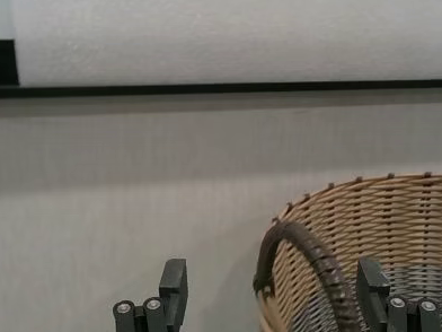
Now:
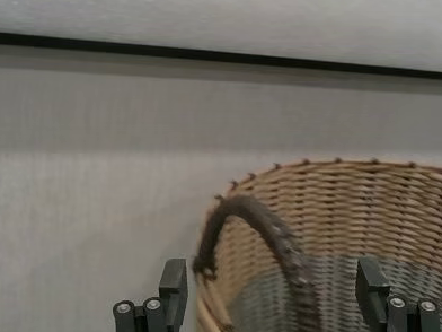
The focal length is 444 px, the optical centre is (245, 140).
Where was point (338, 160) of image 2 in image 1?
[391, 176]
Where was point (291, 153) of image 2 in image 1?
[350, 170]
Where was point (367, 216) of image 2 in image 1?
[425, 228]
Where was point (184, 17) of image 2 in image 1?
[234, 55]
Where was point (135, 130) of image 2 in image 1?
[198, 160]
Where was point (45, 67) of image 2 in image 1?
[116, 111]
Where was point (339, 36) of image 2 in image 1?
[384, 55]
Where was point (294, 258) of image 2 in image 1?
[333, 273]
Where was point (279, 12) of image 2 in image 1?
[322, 40]
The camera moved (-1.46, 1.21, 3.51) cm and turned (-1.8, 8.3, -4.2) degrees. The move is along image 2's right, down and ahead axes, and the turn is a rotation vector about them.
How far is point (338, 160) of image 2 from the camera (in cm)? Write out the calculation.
Match in image 1: (391, 176)
Lens distortion: small
With the camera's turn undone = (391, 176) rotated by (1.8, -8.3, 4.2) degrees = (320, 169)
Disparity in x = 320 - 338 = -18 px
Pixels from centre = 320 - 245 = 75 px
Depth = (focal length * move right - pixels from centre * move ahead) / disparity = (444 * (-1.46) - 75 * 3.51) / (-18) = (-648.24 - 263.25) / (-18) = -911.49 / (-18) = 50.6 cm
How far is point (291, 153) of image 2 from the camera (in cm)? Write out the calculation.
Match in image 1: (350, 170)
Lens distortion: small
With the camera's turn undone = (350, 170) rotated by (1.8, -8.3, 4.2) degrees = (282, 161)
Disparity in x = 282 - 291 = -9 px, too small to triangulate
Depth by eye ~ 59.4 cm
